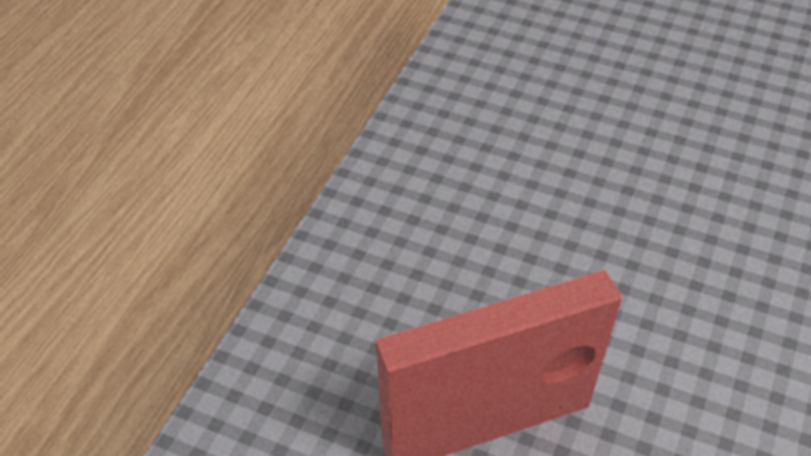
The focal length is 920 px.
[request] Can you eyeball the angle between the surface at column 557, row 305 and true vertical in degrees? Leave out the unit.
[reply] 90
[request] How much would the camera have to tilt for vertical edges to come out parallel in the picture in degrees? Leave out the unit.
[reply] 49
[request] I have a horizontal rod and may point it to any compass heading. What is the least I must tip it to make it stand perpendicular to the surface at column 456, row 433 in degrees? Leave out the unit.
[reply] 0
